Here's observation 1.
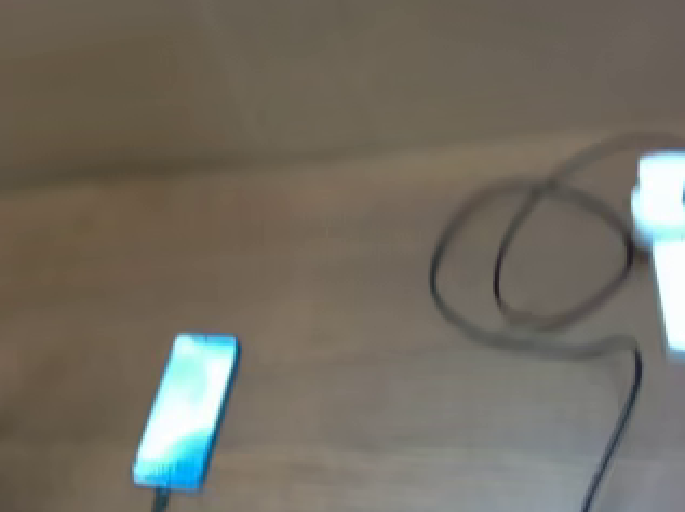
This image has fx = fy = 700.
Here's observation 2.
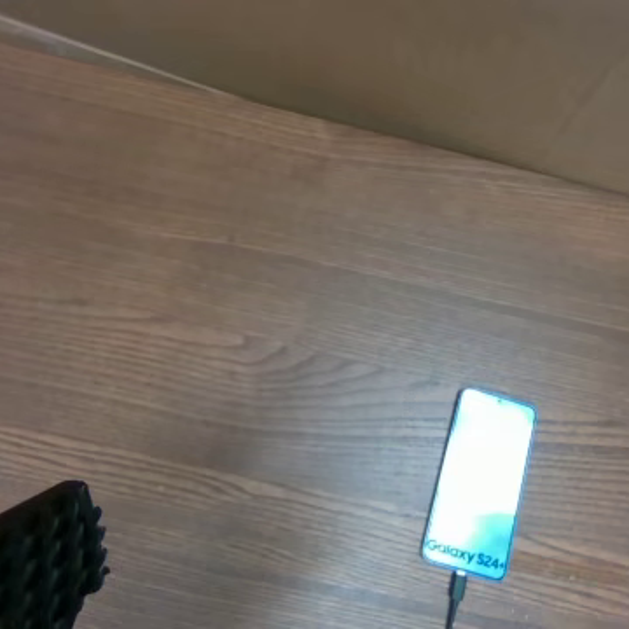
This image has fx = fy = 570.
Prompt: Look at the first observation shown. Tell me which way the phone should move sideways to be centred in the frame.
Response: Right.

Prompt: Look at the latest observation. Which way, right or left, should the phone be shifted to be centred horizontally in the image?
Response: Left.

